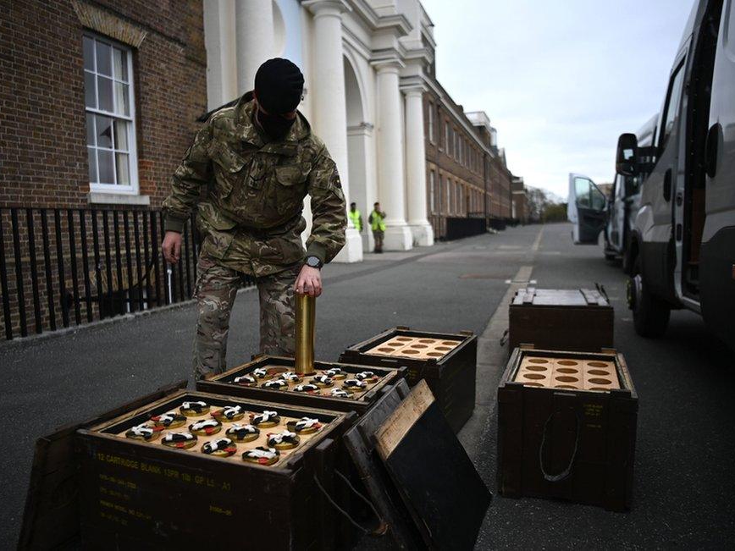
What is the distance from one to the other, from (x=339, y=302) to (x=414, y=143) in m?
18.1

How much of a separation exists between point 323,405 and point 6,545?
135cm

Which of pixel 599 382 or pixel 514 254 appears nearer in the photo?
pixel 599 382

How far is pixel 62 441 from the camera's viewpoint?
201 cm

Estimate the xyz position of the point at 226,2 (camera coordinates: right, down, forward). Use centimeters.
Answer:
(-284, -549, 1222)

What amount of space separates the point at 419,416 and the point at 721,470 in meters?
1.85

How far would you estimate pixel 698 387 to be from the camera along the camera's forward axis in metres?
4.51

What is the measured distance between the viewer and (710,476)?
117 inches

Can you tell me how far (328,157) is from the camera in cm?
331

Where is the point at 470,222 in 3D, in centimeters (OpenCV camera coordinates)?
(654, -339, 3865)

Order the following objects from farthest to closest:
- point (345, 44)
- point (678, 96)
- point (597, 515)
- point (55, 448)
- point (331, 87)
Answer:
point (345, 44) → point (331, 87) → point (678, 96) → point (597, 515) → point (55, 448)

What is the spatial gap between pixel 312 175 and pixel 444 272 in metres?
10.3

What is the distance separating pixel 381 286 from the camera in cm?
1078

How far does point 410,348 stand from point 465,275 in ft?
30.0

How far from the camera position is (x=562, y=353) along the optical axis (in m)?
3.56

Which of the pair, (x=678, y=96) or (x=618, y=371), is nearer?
(x=618, y=371)

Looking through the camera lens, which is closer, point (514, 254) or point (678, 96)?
point (678, 96)

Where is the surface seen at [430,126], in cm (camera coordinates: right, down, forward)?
(335, -792, 3230)

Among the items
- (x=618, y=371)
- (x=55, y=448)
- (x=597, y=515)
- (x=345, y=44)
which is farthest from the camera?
(x=345, y=44)

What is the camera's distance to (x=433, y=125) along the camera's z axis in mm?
33391

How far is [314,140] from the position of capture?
10.8 feet

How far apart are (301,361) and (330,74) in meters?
14.3

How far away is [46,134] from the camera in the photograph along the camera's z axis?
26.7ft
